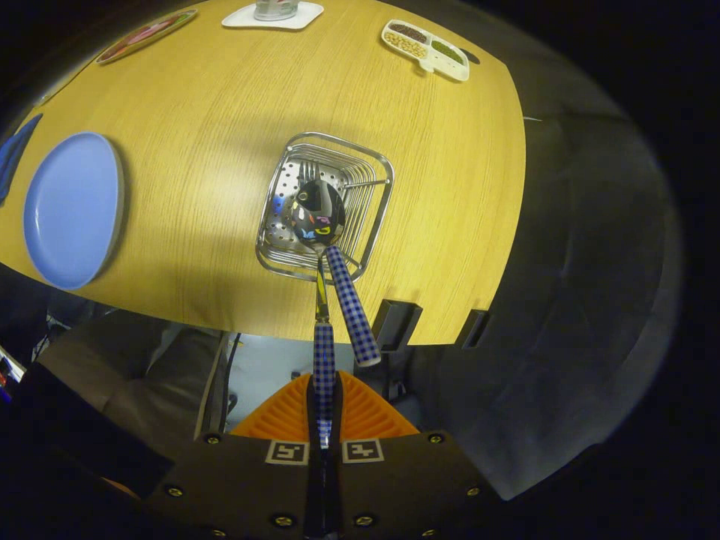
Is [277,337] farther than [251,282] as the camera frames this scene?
Yes

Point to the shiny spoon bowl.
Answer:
[317,214]

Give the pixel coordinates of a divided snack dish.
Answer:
(426,49)

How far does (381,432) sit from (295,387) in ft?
0.18

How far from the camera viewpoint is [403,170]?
0.867ft

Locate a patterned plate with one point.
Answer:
(144,34)

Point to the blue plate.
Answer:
(73,211)

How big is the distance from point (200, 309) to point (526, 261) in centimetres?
52.1

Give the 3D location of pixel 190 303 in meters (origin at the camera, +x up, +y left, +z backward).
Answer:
(-0.043, 0.192, -0.230)

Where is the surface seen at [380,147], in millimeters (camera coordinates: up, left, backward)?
(159, -28, -246)

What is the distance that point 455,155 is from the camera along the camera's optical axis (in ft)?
0.92

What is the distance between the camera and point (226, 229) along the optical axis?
8.75 inches

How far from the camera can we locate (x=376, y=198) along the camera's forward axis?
0.26 metres

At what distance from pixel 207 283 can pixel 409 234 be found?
244mm

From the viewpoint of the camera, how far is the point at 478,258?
0.35 m

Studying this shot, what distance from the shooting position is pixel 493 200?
12.77 inches

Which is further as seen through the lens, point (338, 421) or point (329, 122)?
point (329, 122)

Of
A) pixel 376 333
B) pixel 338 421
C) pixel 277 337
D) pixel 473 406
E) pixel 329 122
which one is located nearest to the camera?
pixel 338 421

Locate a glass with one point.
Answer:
(272, 15)

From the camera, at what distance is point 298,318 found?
0.930 feet

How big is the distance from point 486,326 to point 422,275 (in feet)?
0.58

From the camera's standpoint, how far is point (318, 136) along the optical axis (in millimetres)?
135

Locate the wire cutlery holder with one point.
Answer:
[367,217]
